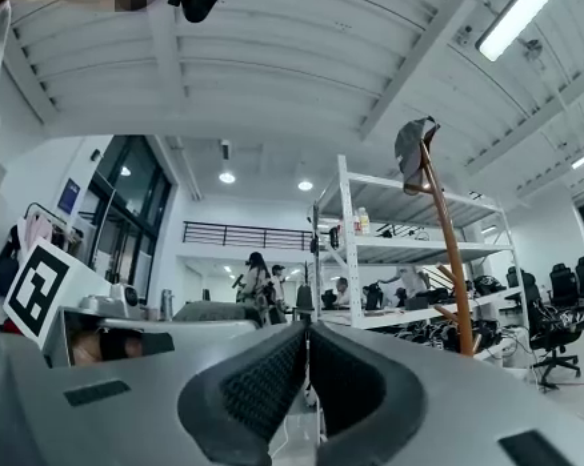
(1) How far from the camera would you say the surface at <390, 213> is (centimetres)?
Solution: 169.3 centimetres
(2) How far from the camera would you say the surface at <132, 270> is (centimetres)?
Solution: 428.9 centimetres
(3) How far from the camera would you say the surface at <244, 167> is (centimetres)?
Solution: 522.0 centimetres
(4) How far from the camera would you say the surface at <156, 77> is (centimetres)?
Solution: 137.0 centimetres
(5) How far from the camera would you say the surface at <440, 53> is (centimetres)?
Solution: 94.6 centimetres
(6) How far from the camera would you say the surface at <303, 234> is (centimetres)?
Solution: 624.3 centimetres
